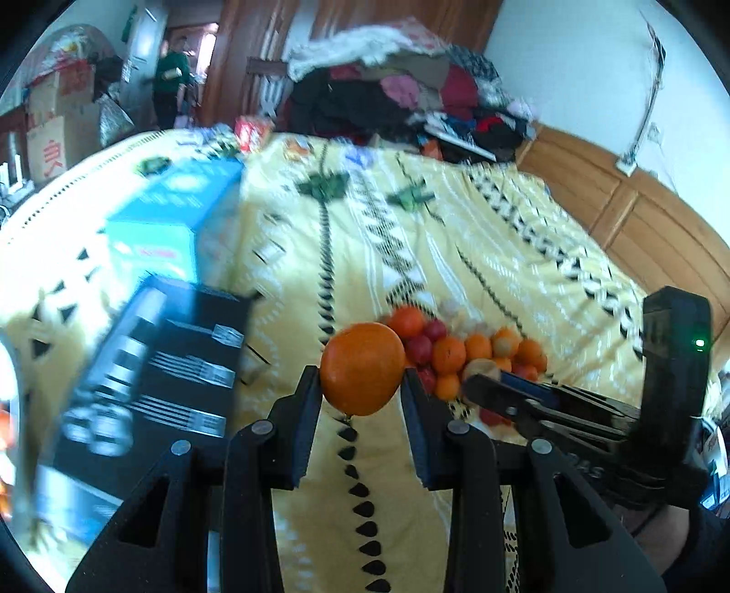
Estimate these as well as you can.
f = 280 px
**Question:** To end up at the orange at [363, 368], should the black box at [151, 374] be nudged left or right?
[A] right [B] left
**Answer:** [A]

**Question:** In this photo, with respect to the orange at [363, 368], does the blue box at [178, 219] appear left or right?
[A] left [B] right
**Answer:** [A]

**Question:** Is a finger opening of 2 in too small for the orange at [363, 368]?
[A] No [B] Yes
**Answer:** [A]

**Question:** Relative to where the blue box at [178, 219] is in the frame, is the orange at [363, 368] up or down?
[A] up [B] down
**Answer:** [B]

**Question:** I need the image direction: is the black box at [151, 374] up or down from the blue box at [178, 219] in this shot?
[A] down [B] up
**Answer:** [A]

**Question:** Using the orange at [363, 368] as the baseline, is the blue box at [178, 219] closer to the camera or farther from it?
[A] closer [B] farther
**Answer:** [B]

